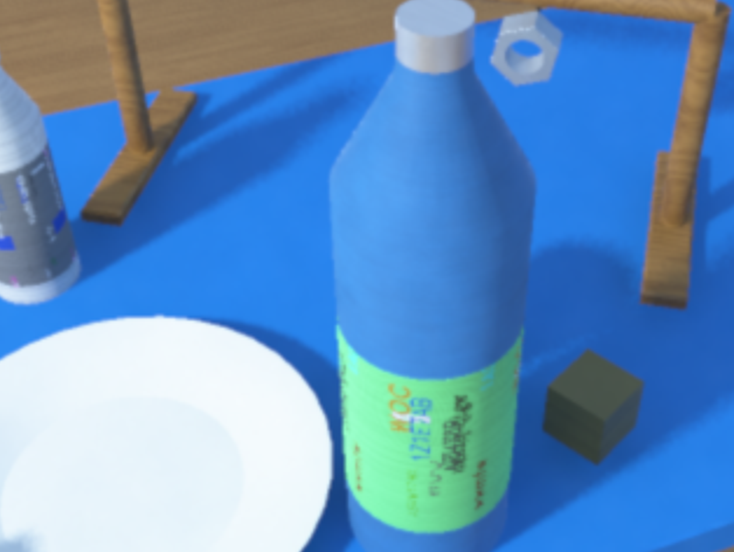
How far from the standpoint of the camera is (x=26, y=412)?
70.6 cm

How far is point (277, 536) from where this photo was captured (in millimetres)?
628

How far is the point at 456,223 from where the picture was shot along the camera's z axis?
46.6cm

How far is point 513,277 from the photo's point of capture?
499mm

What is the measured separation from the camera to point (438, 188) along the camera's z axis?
46.2cm

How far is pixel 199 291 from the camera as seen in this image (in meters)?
0.794

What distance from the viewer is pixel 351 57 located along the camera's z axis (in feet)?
3.290

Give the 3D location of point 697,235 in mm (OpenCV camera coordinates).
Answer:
(233, -29, 823)

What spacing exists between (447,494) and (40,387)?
27.8 centimetres

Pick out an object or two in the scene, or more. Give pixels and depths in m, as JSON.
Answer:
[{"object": "bottle", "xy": [5, 174], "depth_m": 0.718}]

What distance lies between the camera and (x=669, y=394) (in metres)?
0.715

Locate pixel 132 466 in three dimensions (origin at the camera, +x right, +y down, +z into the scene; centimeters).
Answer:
(-13.5, 11.0, 68.0)

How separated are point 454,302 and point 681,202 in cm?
35.9
